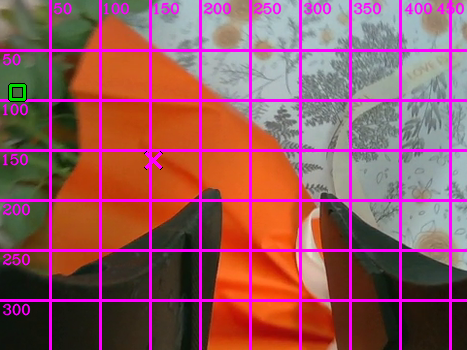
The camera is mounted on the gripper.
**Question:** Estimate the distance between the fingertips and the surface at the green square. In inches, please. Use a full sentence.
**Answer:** The gap from the gripper tips to the surface at the green square is around 8.9 inches.

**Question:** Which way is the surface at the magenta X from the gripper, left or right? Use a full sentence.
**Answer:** From the hand's current position, the surface at the magenta X is to the left.

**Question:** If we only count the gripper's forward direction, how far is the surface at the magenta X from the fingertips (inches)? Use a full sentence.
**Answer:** Looking down the gripper's axis, the fingertips are behind the surface at the magenta X by 3.8 inches.

